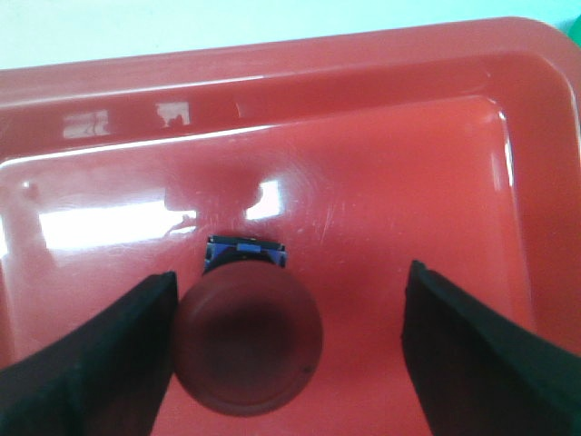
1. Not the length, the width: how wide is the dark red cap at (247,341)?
About 3.7 centimeters
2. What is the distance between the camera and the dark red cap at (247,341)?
About 10.9 centimeters
